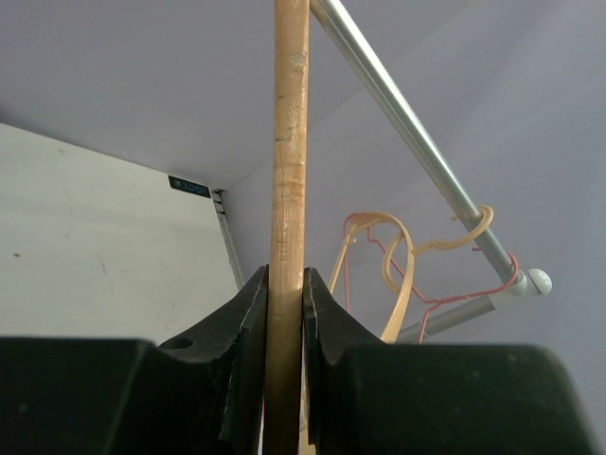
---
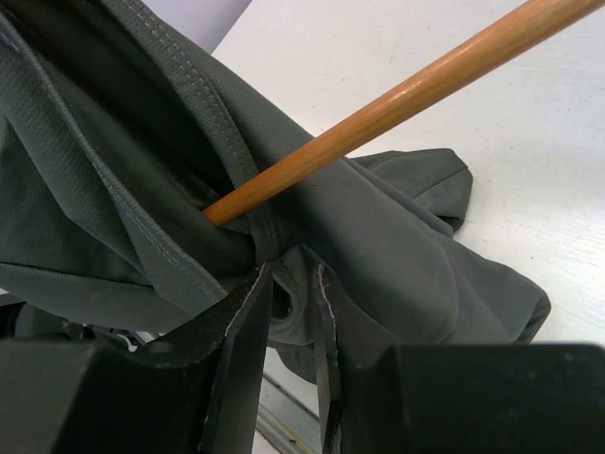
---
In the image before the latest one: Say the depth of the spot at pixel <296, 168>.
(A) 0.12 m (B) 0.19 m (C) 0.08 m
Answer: A
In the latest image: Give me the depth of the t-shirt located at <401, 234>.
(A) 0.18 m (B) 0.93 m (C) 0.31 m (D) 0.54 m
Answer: A
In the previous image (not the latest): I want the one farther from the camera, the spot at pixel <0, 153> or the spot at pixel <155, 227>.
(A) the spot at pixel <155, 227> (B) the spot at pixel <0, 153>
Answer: A
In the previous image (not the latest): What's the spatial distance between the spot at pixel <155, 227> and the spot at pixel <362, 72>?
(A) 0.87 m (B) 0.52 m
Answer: B
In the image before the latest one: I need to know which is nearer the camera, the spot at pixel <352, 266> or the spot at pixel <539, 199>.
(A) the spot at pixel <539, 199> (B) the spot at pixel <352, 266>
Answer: A
